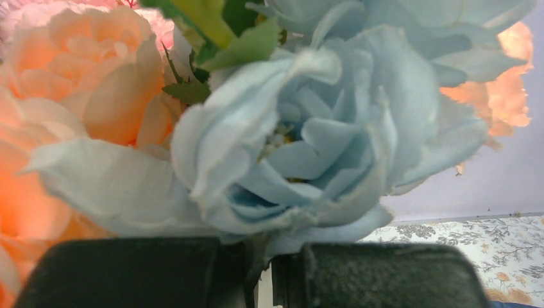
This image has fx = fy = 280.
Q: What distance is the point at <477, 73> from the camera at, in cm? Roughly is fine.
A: approx. 7 centimetres
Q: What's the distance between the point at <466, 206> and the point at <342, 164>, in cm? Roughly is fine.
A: approx. 71 centimetres
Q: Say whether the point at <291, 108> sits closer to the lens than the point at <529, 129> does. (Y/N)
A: Y
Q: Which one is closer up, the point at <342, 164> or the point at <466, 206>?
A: the point at <342, 164>
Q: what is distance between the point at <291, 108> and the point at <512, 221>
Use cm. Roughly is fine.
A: approx. 77 centimetres
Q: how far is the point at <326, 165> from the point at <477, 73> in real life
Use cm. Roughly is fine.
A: approx. 5 centimetres
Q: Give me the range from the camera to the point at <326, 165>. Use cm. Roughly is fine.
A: approx. 7 centimetres
